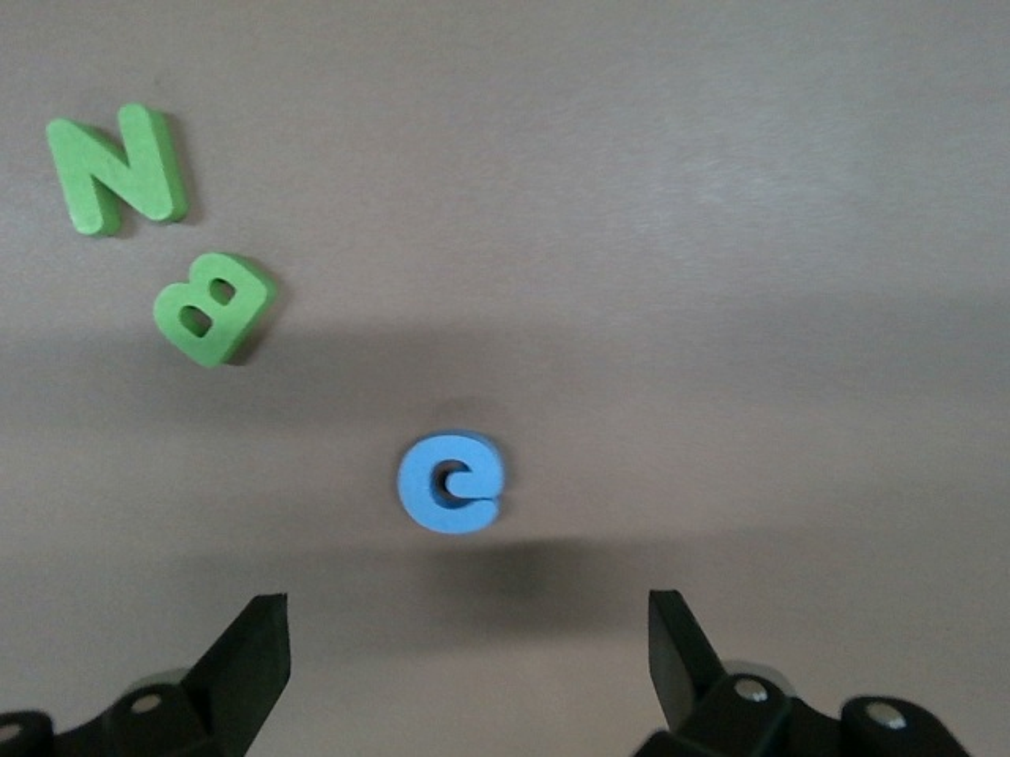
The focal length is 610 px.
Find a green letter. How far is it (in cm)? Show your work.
Position in the image: (97, 172)
Endpoints: (60, 182), (176, 156)
Span in the image = sqrt((176 - 60)^2 + (182 - 156)^2) = 119 px
Real span ≈ 3.2 cm
Depth = focal length * real span / span in the image = 610 * 3.2 / 119 = 16.4 cm
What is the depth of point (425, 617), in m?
0.200
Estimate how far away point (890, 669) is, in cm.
20.5
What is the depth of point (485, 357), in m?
0.186
